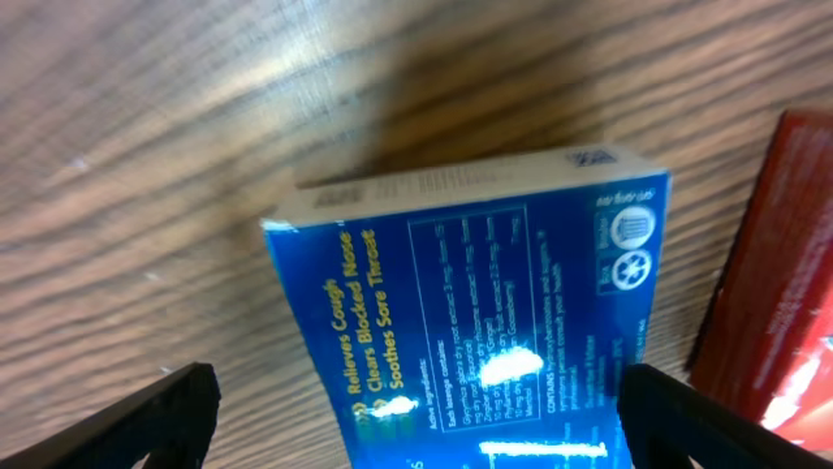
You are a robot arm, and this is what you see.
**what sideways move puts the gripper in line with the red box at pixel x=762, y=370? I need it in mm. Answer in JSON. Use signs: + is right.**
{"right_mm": 94}

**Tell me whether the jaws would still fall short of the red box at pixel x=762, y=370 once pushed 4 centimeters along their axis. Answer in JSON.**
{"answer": false}

